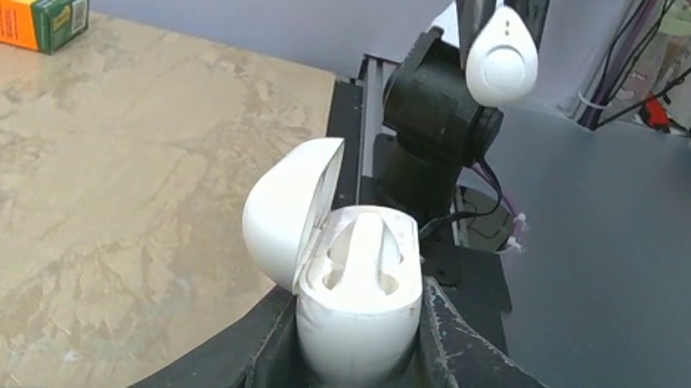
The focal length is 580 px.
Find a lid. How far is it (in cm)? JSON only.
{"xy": [287, 210], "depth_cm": 10.7}
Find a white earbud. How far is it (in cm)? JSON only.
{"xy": [504, 55], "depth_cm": 12.4}
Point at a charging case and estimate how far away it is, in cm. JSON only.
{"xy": [349, 261], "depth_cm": 11.3}
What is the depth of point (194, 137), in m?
0.518
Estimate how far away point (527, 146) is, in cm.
66.5
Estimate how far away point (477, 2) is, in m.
0.130
